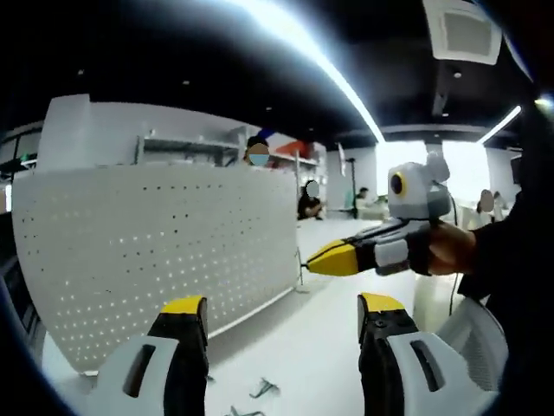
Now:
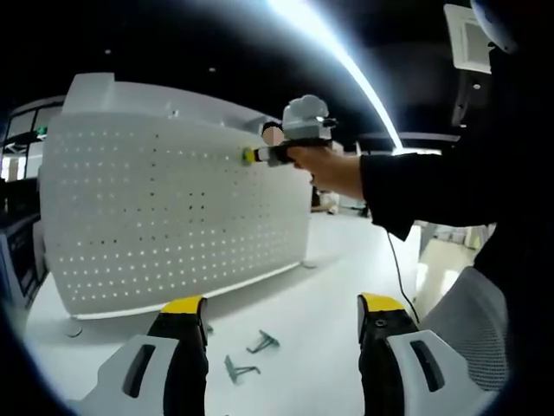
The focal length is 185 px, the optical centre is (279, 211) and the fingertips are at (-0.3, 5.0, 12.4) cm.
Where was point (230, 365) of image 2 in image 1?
[235, 414]
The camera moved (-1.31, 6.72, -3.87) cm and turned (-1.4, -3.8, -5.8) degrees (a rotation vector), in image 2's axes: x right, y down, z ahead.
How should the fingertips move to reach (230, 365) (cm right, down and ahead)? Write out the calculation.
In image 1: (235, 414)
Lens distortion: too large to triangulate
Depth by eye ≈ 17.7 cm
Right of the camera ≈ -6.7 cm
Down from the camera ≈ 20.8 cm
From the fingertips = (right, down, depth) - fingertips = (-6.7, 20.8, 17.7) - (-0.3, 5.0, 12.4) = (-6.4, 15.8, 5.3) cm
Between the fingers? no
